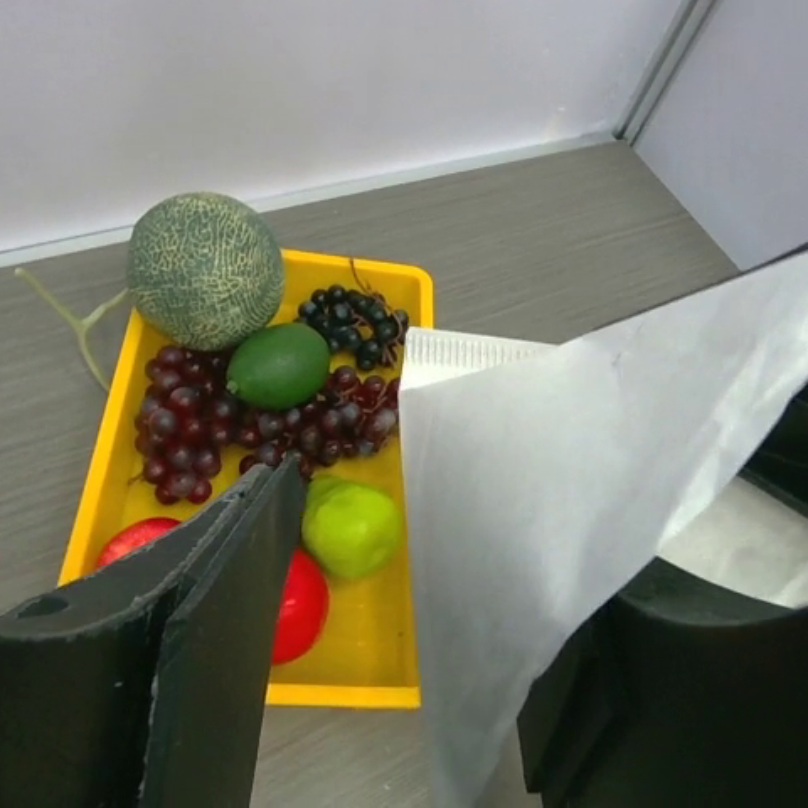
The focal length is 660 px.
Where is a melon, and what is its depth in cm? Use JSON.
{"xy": [202, 261], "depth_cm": 46.1}
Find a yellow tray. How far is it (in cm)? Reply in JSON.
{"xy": [361, 665], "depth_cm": 47.6}
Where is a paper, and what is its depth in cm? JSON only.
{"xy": [563, 492], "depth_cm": 8.8}
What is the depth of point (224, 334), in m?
0.492
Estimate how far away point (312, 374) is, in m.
0.504
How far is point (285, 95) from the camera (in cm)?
62.6
